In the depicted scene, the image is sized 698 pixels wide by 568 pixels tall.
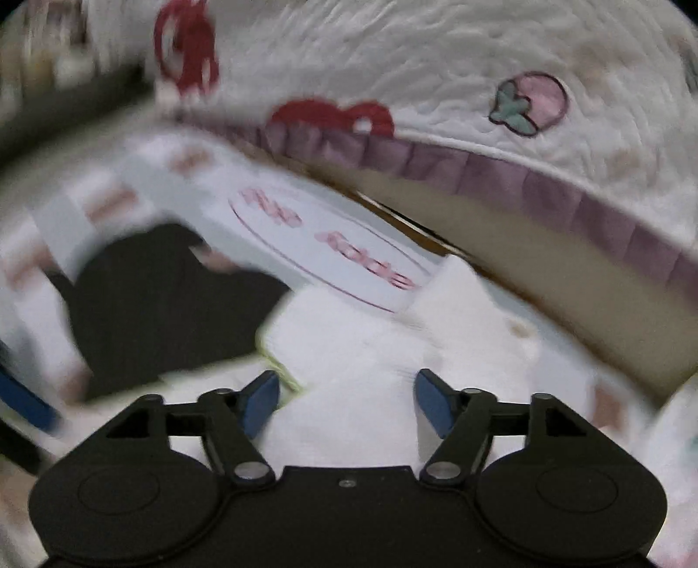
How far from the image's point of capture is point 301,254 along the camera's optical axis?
0.301 meters

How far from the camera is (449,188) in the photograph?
32.2 cm

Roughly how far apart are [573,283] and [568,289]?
1.0cm

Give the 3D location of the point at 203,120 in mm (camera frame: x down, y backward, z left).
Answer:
(-304, -452, 242)

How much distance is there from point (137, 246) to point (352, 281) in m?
0.213

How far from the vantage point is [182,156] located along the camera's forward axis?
37.6 centimetres

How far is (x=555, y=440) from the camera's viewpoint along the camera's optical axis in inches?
2.42

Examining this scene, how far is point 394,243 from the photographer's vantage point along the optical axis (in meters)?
0.340

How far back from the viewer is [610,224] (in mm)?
229

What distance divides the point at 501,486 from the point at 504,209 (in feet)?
1.012

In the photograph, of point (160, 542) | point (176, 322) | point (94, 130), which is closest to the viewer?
point (160, 542)

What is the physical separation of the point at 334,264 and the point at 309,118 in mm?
204

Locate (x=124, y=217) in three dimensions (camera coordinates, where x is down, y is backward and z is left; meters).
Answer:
(-0.091, -0.288, 0.242)

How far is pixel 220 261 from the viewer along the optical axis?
0.276 meters

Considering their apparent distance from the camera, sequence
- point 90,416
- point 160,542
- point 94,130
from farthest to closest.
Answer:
point 94,130
point 90,416
point 160,542

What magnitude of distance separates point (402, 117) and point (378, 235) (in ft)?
0.433

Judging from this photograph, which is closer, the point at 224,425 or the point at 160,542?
the point at 160,542

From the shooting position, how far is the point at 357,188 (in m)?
0.389

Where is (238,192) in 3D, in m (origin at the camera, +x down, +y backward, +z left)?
(-0.123, -0.345, 0.123)

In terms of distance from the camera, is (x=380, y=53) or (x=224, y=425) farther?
(x=380, y=53)

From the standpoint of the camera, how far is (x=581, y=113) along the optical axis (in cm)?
19.9

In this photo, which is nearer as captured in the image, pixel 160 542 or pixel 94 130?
pixel 160 542

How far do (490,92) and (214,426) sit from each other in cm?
32.7
